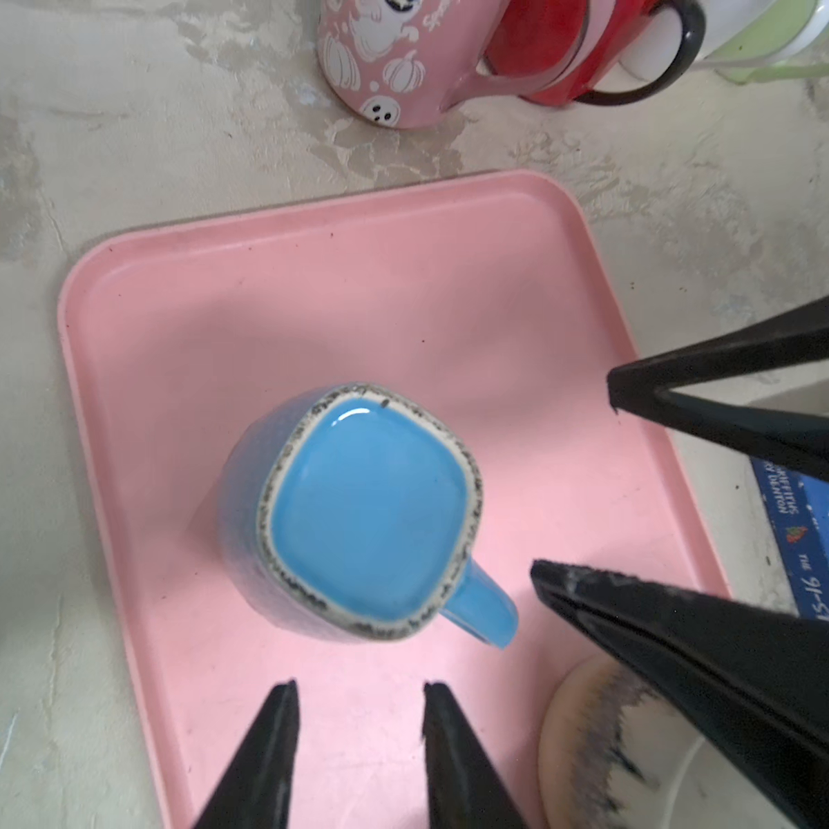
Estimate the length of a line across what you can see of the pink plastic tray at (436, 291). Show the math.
Real size ≈ 27.5 cm
Edge pixels: (111, 574), (676, 461)
Size in the image = √((676 - 111)² + (574 - 461)²) = 576 px
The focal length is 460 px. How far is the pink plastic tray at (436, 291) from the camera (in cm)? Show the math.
Distance = focal length · real size / size in the image = 460 · 27.5 / 576 = 22.0 cm
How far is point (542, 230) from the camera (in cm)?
26.6
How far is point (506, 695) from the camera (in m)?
0.209
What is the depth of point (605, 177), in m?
0.291
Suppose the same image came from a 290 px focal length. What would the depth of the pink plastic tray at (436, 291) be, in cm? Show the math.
Distance = focal length · real size / size in the image = 290 · 27.5 / 576 = 13.8 cm
